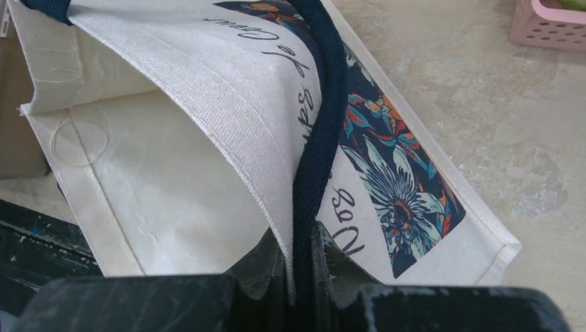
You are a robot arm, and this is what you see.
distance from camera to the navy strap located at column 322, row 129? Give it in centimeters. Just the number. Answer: 15.4
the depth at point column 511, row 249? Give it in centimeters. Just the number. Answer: 33.4
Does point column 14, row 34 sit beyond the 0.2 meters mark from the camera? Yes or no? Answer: yes
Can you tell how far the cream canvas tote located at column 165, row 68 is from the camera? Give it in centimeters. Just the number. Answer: 11.8
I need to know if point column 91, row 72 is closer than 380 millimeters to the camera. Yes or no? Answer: yes
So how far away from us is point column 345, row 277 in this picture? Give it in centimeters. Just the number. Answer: 8.2
